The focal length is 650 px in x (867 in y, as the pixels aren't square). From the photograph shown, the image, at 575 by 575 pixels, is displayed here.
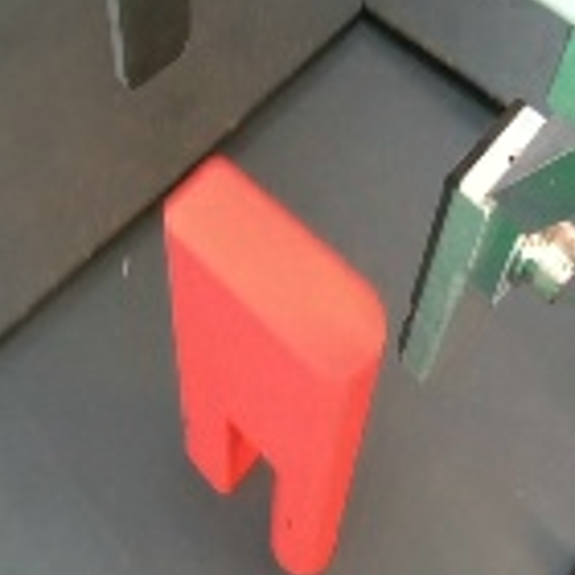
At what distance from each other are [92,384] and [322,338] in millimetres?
139

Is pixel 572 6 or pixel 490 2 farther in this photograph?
pixel 490 2

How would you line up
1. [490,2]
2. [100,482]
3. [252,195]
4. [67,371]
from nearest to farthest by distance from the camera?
[252,195]
[100,482]
[67,371]
[490,2]

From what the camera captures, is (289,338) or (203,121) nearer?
(289,338)

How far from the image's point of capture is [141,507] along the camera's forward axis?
23.7cm

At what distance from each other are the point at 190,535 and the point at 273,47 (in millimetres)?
195

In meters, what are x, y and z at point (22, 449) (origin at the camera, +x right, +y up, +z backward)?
(-0.104, -0.048, -0.243)

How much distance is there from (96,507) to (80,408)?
3.4 cm

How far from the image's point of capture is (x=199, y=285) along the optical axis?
173 millimetres

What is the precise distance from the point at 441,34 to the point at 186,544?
244mm

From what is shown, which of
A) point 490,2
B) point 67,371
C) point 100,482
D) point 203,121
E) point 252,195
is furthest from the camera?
point 490,2

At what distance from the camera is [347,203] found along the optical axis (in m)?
0.315

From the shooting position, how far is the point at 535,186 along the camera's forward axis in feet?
0.340

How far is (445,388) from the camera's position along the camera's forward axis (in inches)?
10.62

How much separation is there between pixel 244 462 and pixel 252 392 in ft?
0.214

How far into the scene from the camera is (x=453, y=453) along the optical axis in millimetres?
256

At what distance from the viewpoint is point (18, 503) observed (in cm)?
23.4

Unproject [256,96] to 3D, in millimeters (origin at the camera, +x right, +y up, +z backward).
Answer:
(-16, 73, -331)

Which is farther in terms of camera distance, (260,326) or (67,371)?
(67,371)

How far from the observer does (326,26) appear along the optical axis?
1.175 feet

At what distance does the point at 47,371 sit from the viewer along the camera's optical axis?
26.1 cm

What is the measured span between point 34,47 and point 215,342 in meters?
0.148

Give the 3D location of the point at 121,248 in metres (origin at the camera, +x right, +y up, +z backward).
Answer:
(-0.077, 0.014, -0.294)
